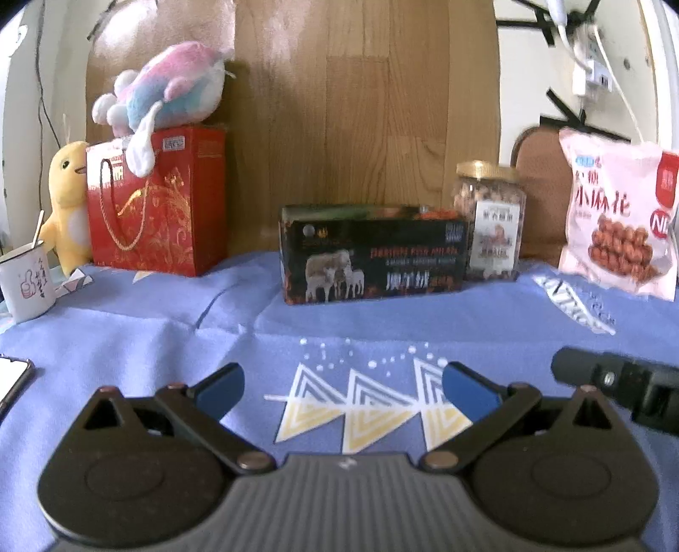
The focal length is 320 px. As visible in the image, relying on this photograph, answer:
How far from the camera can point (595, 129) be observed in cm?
36.5

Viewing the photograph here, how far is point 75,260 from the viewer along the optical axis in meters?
0.367

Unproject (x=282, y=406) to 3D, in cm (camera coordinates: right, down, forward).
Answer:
(-3.9, 6.9, 17.9)

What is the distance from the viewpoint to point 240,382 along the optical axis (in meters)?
0.122

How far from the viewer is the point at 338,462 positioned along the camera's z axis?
0.058 m

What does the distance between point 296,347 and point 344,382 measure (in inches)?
2.06

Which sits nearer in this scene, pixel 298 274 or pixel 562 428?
pixel 562 428

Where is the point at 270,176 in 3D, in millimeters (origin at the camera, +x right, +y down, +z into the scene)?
(-115, -174, 447)

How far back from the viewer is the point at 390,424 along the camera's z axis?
0.555 ft

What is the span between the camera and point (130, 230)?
35.2cm

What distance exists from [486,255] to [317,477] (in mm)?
377

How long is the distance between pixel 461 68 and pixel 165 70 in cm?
40.1

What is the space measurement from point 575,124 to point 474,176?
25.4 cm

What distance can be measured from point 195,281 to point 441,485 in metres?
0.353

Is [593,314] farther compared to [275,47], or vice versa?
[275,47]

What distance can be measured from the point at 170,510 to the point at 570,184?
22.06 inches

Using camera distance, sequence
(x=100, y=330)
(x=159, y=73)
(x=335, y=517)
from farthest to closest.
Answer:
(x=159, y=73), (x=100, y=330), (x=335, y=517)

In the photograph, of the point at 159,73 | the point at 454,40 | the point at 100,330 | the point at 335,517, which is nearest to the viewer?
the point at 335,517

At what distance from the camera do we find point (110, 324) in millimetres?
247

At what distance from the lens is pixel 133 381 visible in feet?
0.596

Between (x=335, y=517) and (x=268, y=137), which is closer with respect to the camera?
(x=335, y=517)

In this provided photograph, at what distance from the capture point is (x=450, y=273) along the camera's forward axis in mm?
338

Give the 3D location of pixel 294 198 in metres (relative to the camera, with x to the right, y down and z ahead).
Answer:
(-0.079, -0.141, 0.461)
